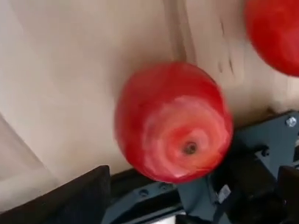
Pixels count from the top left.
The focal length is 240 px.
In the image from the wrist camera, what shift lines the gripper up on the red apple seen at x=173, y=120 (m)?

Left: 0.011m; up: 0.019m

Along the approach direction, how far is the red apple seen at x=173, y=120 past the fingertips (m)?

0.020m

